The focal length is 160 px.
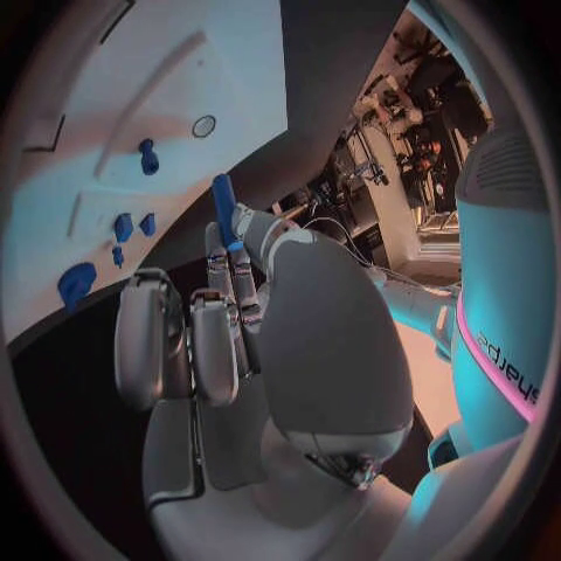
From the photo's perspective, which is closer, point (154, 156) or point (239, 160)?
point (154, 156)

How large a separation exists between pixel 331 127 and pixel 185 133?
0.897 feet

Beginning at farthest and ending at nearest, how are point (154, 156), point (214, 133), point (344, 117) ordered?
point (344, 117) > point (214, 133) > point (154, 156)

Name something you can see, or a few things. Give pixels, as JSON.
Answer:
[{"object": "blue peg", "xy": [223, 209]}, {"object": "blue pin", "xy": [149, 156]}]

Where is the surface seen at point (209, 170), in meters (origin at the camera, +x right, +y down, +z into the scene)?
(-0.086, -0.111, 0.172)

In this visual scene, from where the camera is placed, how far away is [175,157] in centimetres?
11.2

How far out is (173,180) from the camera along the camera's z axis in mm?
139

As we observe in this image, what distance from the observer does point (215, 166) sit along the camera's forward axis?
0.569 feet

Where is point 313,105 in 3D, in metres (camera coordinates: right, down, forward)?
(0.050, -0.191, 0.163)

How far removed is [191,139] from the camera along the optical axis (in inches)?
4.25

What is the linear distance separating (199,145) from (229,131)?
35mm

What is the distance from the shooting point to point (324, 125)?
226 mm

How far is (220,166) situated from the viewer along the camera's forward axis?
18.0cm

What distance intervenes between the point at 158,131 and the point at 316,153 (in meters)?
0.36

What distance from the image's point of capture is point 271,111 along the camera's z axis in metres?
0.14

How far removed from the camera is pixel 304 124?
0.651ft

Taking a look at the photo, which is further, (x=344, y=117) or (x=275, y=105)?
(x=344, y=117)

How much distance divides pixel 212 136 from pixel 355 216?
4.929ft
